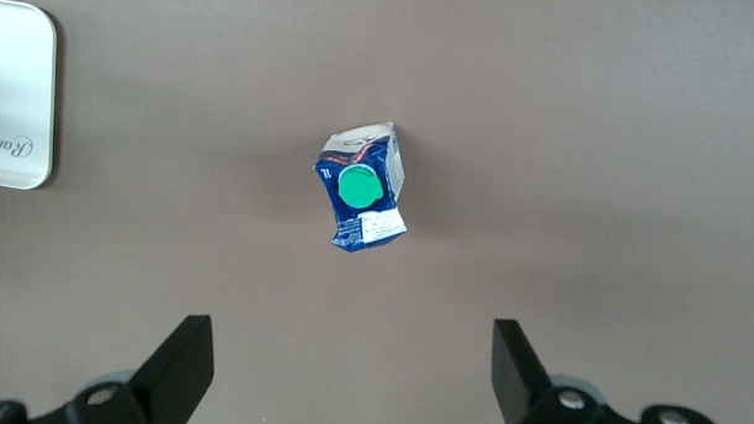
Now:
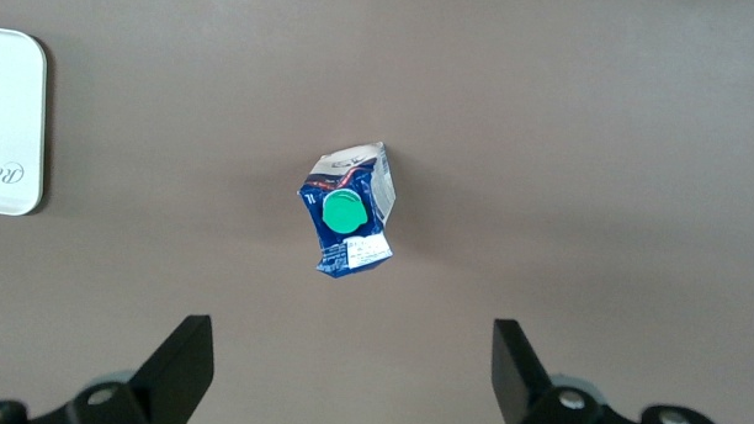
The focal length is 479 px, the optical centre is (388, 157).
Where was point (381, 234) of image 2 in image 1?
[396, 210]
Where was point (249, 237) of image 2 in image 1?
[258, 214]
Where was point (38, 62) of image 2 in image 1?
[48, 34]
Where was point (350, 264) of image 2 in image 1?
[365, 238]
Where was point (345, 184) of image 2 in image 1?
[360, 159]
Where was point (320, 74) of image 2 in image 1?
[332, 53]
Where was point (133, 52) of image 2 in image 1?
[144, 27]
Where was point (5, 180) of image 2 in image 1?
[14, 154]
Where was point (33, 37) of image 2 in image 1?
[43, 10]
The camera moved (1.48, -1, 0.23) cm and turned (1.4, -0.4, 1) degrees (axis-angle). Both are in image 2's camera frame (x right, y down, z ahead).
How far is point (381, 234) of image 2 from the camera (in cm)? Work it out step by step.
Same point in image 1: (396, 210)
Lens distortion: small
Without the rotation = (396, 210) rotated by (-1.4, 0.4, -1) degrees = (400, 222)
Shift in x = 400 - 381 = 19 px
Pixels from centre = 400 - 388 = 12 px
Depth = (focal length * move right - pixels from centre * move ahead) / shift = (479 * 1.48 - 12 * 0.23) / 19 = (708.92 - 2.76) / 19 = 706.16 / 19 = 37.2 cm
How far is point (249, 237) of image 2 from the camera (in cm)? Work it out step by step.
Same point in image 1: (258, 214)
Lens distortion: small
Without the rotation = (258, 214) rotated by (-1.4, 0.4, -1) degrees = (262, 228)
Shift in x = 262 - 249 = 13 px
Pixels from centre = 262 - 388 = -126 px
Depth = (focal length * move right - pixels from centre * move ahead) / shift = (479 * 1.48 - (-126) * 0.23) / 13 = (708.92 - (-28.98)) / 13 = 737.9 / 13 = 56.8 cm
